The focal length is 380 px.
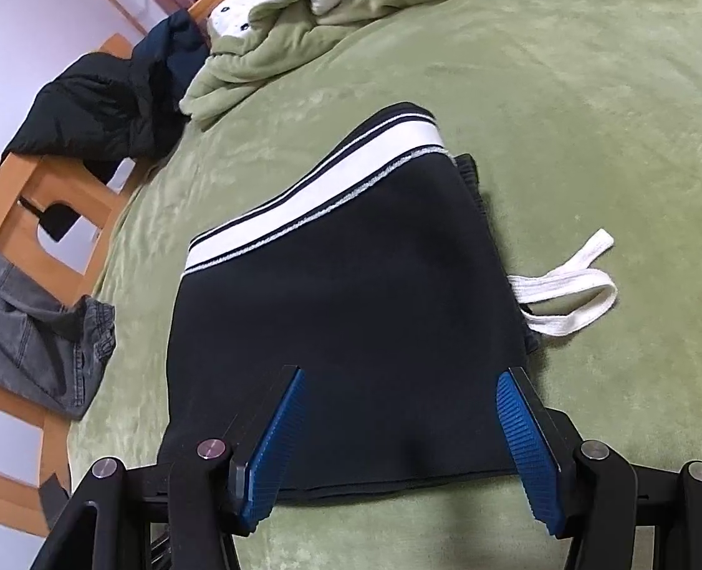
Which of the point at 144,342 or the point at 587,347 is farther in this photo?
the point at 144,342

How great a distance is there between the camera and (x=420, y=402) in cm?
19.6

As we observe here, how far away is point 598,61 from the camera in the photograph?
279mm

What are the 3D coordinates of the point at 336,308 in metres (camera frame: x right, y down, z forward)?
(-0.010, 0.016, 0.254)

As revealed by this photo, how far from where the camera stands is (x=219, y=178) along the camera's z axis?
61.2 centimetres

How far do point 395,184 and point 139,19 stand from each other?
2547mm

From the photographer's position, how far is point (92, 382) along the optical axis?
0.552m

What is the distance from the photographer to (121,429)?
0.456 m

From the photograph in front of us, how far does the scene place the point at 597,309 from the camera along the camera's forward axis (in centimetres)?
19.6

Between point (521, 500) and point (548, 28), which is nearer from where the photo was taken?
point (521, 500)

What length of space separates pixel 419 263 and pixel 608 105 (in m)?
0.232

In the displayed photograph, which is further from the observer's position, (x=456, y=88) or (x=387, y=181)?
(x=456, y=88)

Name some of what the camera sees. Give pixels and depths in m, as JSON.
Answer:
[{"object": "white drawstring", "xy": [573, 288], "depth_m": 0.200}, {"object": "folded pants", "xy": [346, 307], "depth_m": 0.249}, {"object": "dark jacket", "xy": [103, 108], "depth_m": 0.734}]

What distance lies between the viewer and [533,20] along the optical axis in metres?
0.363

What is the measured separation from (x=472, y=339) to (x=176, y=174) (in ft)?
2.648

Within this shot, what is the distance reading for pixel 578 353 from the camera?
19.4cm

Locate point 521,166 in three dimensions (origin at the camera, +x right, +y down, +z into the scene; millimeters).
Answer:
(136, -97, 279)

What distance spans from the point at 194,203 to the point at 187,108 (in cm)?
36.0
